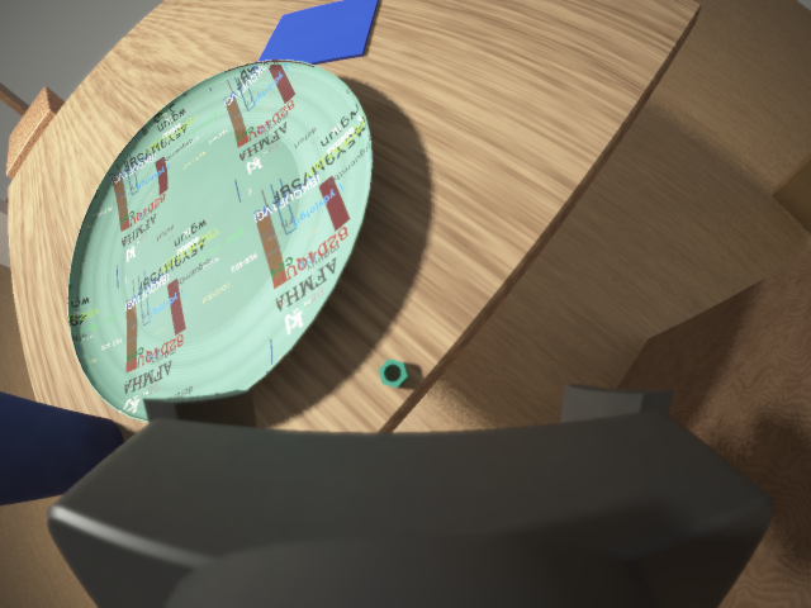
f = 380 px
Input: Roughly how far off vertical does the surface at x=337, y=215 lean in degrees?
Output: About 69°
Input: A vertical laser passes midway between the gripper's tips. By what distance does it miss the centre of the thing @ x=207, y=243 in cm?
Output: About 21 centimetres
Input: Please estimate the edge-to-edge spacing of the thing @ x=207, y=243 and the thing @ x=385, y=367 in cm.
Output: About 4 centimetres
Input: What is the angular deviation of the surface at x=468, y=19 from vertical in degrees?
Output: About 90°
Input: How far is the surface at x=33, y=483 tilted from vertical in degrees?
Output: About 6°
